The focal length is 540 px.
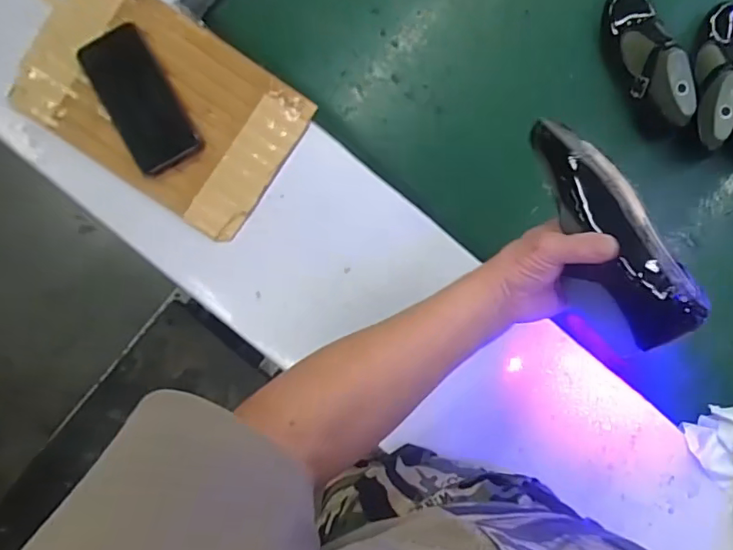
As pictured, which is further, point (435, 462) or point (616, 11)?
point (616, 11)

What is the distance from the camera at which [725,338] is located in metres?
0.640

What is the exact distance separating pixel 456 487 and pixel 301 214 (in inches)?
14.10

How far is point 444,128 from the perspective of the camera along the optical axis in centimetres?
71.0

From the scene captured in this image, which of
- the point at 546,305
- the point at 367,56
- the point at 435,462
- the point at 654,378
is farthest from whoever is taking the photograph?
the point at 367,56

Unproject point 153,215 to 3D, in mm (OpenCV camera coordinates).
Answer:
(-238, -66, 679)

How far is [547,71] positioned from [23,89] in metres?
0.630

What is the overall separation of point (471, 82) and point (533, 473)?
0.499m

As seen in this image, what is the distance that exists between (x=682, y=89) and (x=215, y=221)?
1.869ft

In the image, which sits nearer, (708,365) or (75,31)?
(708,365)

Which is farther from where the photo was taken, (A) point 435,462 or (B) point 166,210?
(B) point 166,210

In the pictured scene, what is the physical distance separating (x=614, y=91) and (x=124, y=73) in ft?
1.956

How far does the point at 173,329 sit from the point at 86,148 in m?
0.583

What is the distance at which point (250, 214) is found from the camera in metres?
0.675

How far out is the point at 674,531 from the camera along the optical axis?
0.596 m

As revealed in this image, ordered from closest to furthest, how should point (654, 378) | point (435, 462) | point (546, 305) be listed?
point (546, 305) → point (435, 462) → point (654, 378)

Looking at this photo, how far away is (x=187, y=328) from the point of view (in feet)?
3.965

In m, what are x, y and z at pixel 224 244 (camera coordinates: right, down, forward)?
(-0.162, -0.034, 0.680)

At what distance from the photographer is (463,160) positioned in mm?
716

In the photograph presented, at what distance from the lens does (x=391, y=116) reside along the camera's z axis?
2.325ft

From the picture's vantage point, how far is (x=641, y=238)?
42.4 cm

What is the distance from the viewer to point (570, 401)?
1.989 feet

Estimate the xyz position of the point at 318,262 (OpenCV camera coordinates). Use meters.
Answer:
(-0.053, -0.013, 0.669)
